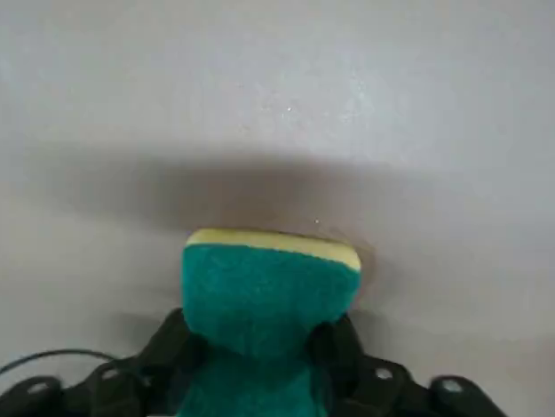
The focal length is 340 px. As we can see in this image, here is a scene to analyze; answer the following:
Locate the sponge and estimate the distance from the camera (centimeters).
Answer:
(269, 285), 12.5 centimeters

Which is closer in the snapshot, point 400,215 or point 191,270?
point 191,270

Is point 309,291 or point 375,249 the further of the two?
point 375,249

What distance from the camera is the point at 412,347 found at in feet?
0.54

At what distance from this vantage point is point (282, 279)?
0.13 meters

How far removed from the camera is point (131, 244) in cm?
16.0

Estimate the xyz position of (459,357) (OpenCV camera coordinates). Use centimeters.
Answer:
(8.9, 7.3, 16.4)

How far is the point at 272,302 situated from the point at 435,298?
8.4cm

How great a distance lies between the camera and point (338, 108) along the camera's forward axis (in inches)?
5.81

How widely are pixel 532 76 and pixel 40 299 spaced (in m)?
0.24

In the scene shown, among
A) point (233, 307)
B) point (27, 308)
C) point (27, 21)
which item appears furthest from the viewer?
point (27, 308)

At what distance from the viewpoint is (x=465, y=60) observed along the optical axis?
0.14m

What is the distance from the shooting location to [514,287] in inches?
6.21

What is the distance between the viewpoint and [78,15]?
0.14m

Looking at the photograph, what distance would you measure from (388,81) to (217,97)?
7.3cm

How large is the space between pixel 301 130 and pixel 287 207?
0.04m

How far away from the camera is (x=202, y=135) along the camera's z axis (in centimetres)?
15.1

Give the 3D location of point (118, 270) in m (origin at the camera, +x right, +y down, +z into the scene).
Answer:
(-0.075, 0.029, 0.162)
